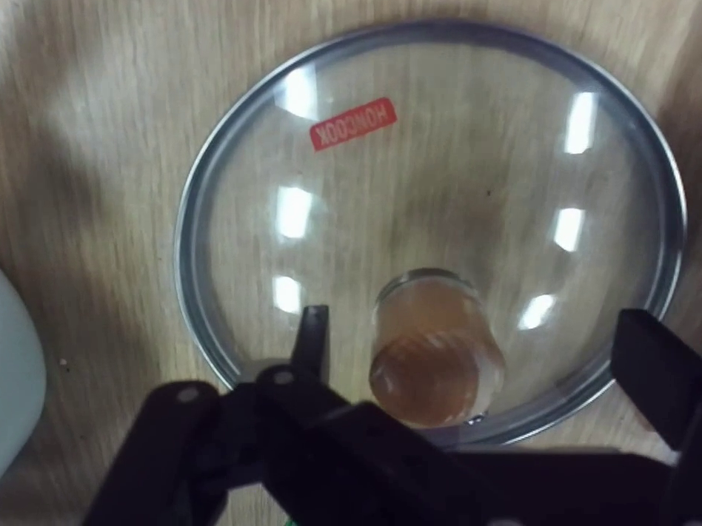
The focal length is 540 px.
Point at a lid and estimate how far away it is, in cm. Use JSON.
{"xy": [438, 146], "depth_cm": 17.8}
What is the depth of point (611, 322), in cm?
20.2
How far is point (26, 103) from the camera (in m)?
0.18
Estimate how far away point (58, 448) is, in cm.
25.4
